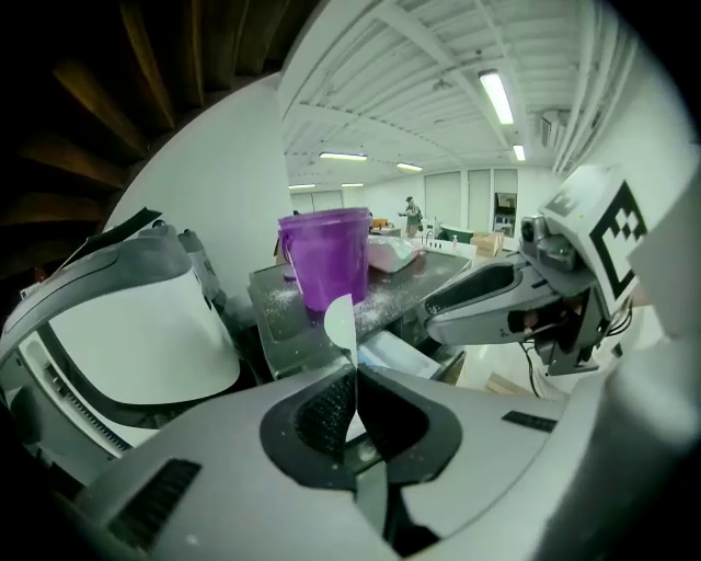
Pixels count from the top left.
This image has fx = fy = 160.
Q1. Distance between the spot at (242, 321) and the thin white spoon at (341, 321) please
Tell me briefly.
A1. roughly 1.723 m

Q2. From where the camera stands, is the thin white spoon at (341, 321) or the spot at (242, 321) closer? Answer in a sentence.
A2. The nearer one is the thin white spoon at (341, 321).

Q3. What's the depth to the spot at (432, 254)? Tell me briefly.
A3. Somewhere near 0.551 m.

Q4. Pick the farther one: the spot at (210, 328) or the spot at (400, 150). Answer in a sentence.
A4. I'd go with the spot at (400, 150).

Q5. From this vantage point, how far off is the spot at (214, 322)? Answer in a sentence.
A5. The depth is 0.361 m.

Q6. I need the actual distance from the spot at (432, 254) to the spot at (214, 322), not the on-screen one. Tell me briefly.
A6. 0.707 m or so.

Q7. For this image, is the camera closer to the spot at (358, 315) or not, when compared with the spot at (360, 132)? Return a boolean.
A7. true

